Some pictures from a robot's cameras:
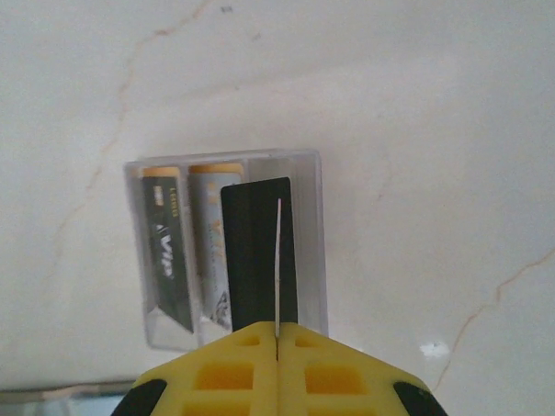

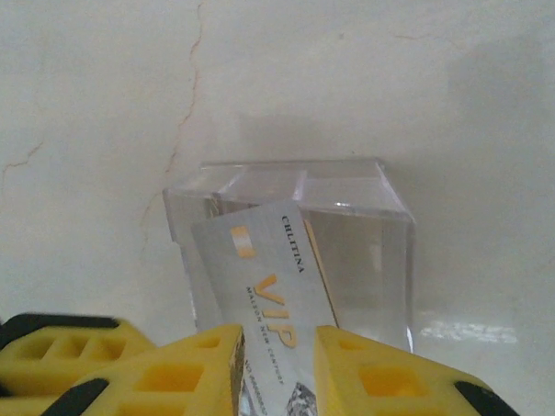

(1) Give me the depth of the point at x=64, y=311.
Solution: 31.2 cm
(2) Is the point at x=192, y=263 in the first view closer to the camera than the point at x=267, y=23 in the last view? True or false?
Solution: false
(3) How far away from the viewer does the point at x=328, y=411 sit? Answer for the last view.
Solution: 7.4 cm
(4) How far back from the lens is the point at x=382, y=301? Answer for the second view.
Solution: 16.1 cm
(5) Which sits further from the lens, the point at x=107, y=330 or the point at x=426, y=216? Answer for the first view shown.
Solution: the point at x=107, y=330
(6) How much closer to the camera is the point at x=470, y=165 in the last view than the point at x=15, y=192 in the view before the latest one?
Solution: 11.0 cm
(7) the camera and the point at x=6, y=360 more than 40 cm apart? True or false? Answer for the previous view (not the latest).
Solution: false
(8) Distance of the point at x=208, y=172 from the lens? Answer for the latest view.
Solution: 19.0 cm
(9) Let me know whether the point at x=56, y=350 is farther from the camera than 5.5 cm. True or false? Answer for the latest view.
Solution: true
